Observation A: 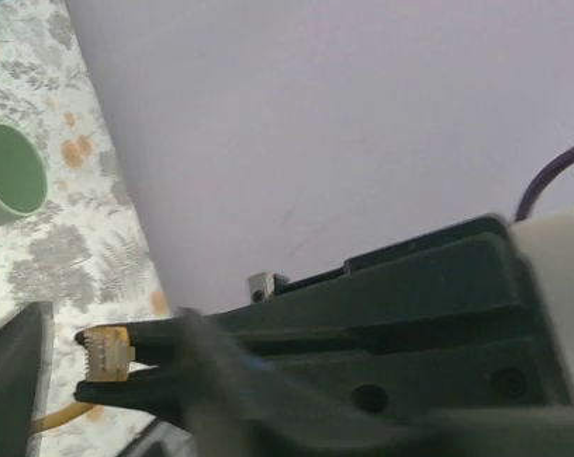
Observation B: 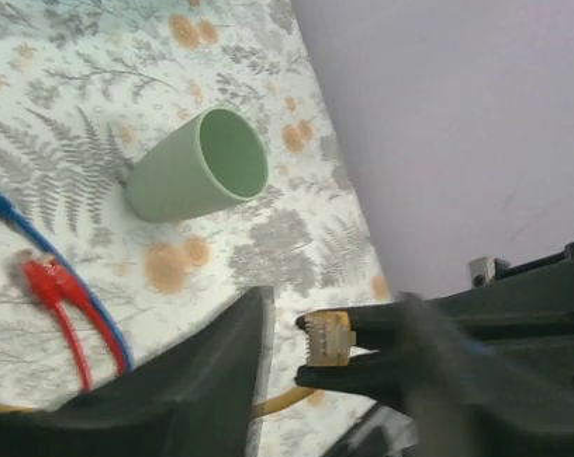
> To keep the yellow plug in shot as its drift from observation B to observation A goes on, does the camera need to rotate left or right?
Left.
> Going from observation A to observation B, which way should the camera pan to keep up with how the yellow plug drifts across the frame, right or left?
Right.
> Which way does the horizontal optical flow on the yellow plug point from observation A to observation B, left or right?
Right.
